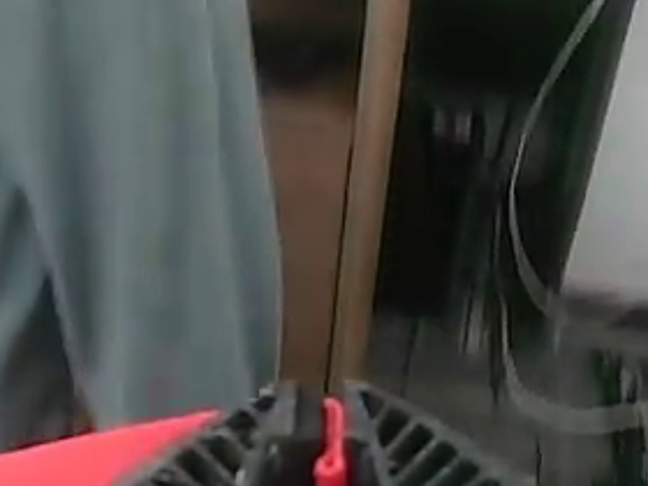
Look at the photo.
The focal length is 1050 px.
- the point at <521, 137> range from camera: 163 centimetres
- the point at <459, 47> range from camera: 156 centimetres
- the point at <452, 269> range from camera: 172 centimetres
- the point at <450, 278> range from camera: 173 centimetres
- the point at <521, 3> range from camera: 151 centimetres
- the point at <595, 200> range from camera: 183 centimetres
